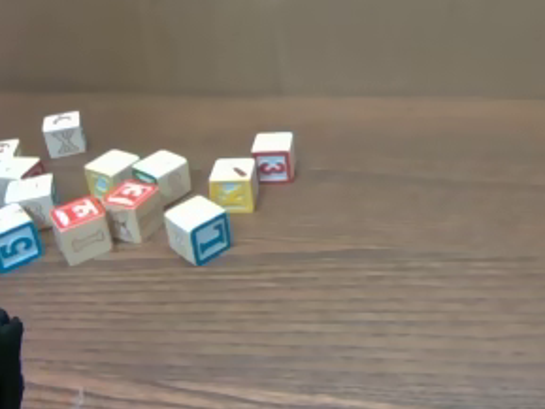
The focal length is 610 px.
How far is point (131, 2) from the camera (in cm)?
63.4
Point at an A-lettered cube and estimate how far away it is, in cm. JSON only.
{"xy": [4, 227], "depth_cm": 40.1}
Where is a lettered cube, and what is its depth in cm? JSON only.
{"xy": [134, 198], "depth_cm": 42.4}
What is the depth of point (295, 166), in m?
0.512
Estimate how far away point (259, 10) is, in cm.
61.5
